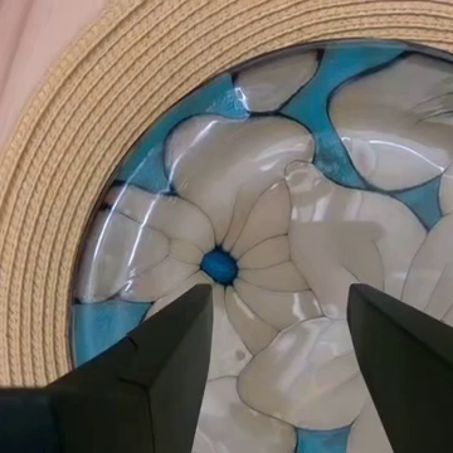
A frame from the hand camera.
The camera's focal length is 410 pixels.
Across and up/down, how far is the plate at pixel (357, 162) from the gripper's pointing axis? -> Right 3.6 centimeters / up 2.4 centimeters.
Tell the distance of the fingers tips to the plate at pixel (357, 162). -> About 7.8 centimeters.
